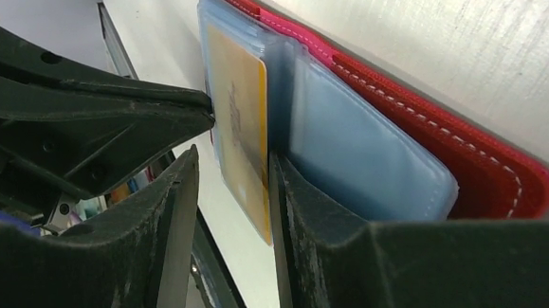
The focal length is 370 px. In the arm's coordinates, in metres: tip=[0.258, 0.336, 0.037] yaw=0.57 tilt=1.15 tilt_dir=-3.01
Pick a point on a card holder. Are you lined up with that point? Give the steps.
Card holder: pixel (503, 184)
Where the gripper would land if lowered straight down: (251, 152)
Gap right in the image ≈ 0.086 m
Gap up in the image ≈ 0.039 m (measured parallel to the ground, though from here the point appears below the landing spot)
Image right, in the arm's axes = (cos(yaw), sin(yaw)) = (cos(0.57), sin(0.57)) = (0.842, 0.540)
Image up, in the arm's axes = (-sin(yaw), cos(yaw)) = (-0.540, 0.842)
Move = gap right × image right + gap up × image up = 0.086 × (0.842, 0.540) + 0.039 × (-0.540, 0.842) = (0.051, 0.079) m
Goal = tip + move = (0.258, 0.336) + (0.051, 0.079) = (0.309, 0.415) m
Length of the move = √(0.051² + 0.079²) = 0.094 m
Lined up (within 0.02 m)? 0.094 ≥ 0.02, so no
